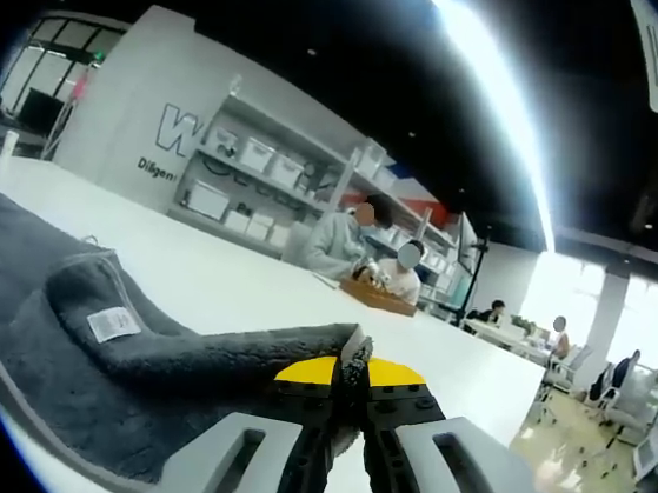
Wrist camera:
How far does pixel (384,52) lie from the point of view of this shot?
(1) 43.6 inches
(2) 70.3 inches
2
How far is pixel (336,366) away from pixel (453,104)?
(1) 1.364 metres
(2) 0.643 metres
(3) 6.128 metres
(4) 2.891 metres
4
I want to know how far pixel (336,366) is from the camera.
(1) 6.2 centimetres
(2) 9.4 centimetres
2
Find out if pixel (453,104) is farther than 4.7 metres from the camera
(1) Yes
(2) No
2
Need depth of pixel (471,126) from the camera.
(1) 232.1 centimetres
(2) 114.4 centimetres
1
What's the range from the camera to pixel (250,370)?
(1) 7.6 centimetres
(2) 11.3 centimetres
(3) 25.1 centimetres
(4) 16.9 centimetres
2
